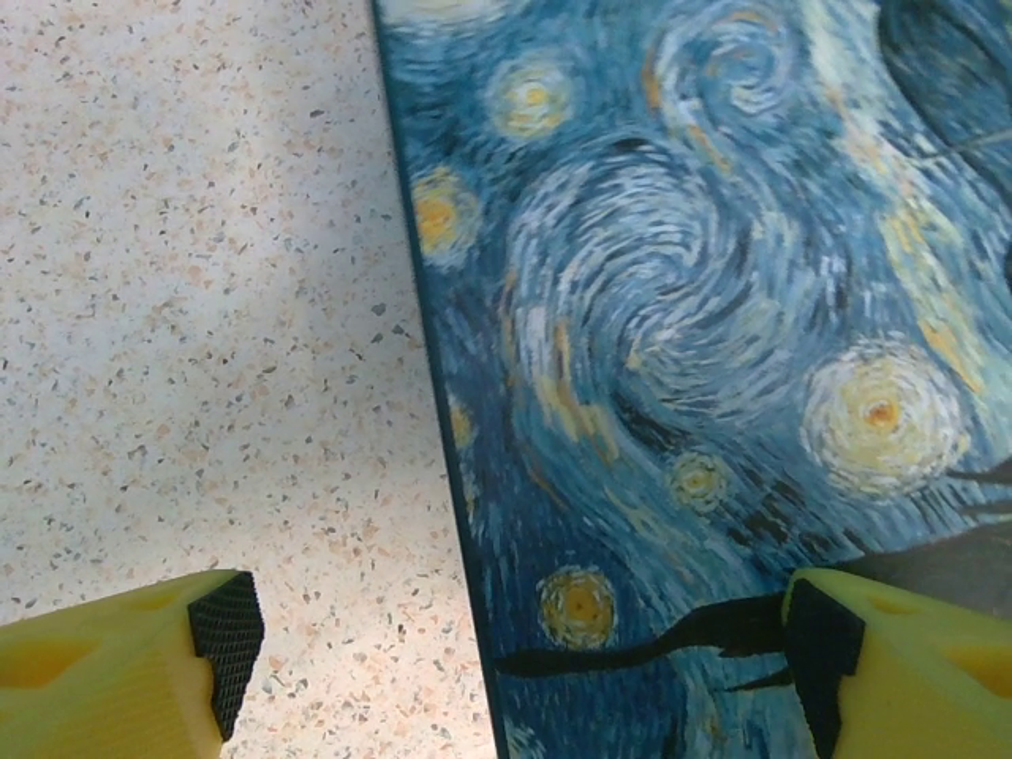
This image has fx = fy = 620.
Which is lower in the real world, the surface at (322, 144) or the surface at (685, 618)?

the surface at (322, 144)

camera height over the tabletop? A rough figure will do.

179 mm

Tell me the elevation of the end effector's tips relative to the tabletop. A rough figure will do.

82 mm

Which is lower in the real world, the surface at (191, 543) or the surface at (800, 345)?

the surface at (191, 543)

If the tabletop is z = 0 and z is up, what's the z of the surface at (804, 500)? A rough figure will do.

81 mm

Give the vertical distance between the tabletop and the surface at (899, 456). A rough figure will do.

85 mm

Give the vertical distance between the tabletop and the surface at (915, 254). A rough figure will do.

86 mm

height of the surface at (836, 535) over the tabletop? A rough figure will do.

81 mm

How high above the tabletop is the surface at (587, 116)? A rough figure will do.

79 mm

